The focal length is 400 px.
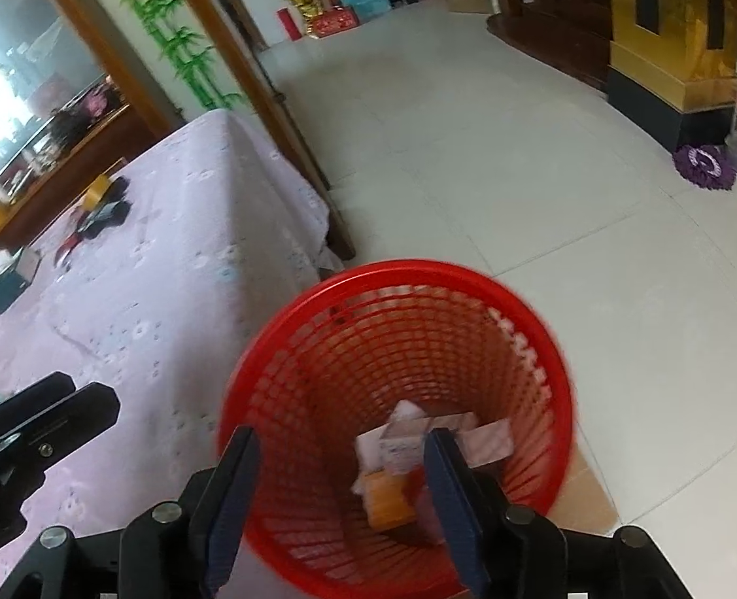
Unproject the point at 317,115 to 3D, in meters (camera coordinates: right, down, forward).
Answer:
(-0.283, -1.088, 2.174)

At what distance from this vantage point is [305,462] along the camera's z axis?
0.281 meters

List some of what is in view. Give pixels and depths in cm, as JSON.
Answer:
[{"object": "red basket", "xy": [399, 298], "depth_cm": 27.9}]

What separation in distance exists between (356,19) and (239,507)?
4.146m

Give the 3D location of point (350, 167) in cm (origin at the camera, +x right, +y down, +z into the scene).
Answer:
(-7.3, -59.2, 173.3)

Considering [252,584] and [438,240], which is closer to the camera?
[252,584]

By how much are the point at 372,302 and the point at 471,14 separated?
11.267 feet

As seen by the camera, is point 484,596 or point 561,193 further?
point 561,193

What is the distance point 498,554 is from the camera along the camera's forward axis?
67mm

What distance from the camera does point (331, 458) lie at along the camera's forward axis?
31.7 centimetres

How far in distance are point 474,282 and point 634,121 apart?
182.5 cm

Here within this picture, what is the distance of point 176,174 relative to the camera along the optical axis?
559mm

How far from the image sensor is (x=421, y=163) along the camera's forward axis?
160.6 centimetres

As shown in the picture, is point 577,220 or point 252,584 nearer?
point 252,584

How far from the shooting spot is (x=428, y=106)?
6.123ft

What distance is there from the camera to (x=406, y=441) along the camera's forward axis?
29.7 centimetres

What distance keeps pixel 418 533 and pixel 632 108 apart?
1891 mm

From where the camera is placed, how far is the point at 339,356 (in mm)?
303
